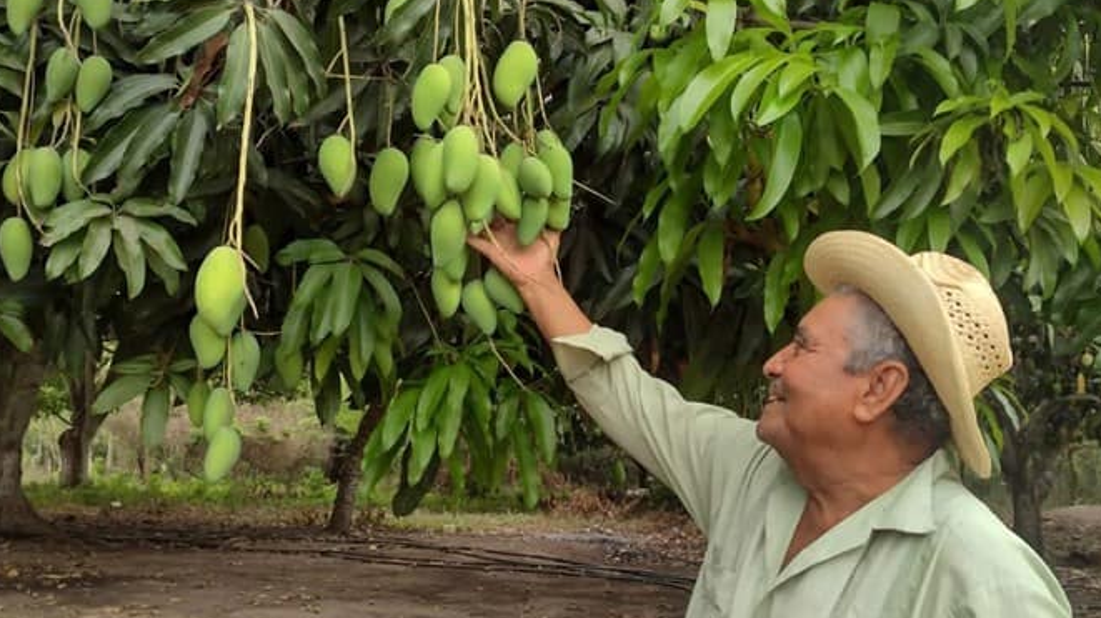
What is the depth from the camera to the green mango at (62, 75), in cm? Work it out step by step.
Opposite edges: (67, 47), (54, 104)
True span parallel to the image plane ~ 5.2 cm
Apparent span = sqrt((67 - 54)**2 + (104 - 47)**2) = 58 px
Focal length ~ 1290 px
Depth = focal length * true span / apparent span = 1290 * 5.2 / 58 = 115.7 cm
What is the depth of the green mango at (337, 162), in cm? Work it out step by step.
Opposite edges: (330, 135), (345, 196)
True span parallel to the image plane ~ 5.5 cm
Apparent span = sqrt((345 - 330)**2 + (196 - 135)**2) = 63 px
Depth = focal length * true span / apparent span = 1290 * 5.5 / 63 = 112.6 cm
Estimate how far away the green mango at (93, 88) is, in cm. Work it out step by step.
Opposite edges: (100, 55), (85, 113)
True span parallel to the image plane ~ 5.3 cm
Apparent span = sqrt((100 - 85)**2 + (113 - 55)**2) = 60 px
Depth = focal length * true span / apparent span = 1290 * 5.3 / 60 = 114.0 cm
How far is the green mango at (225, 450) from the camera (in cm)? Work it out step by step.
Opposite edges: (230, 425), (213, 482)
True span parallel to the image plane ~ 5.3 cm
Apparent span = sqrt((230 - 213)**2 + (482 - 425)**2) = 59 px
Depth = focal length * true span / apparent span = 1290 * 5.3 / 59 = 115.9 cm
